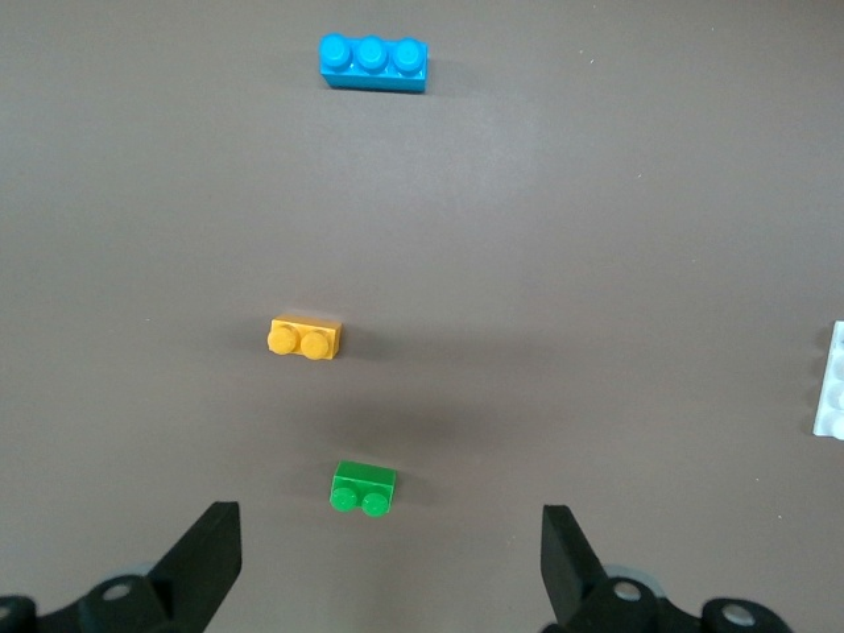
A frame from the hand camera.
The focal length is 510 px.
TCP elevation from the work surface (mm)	372
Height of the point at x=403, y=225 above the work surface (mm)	0
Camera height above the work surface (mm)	523
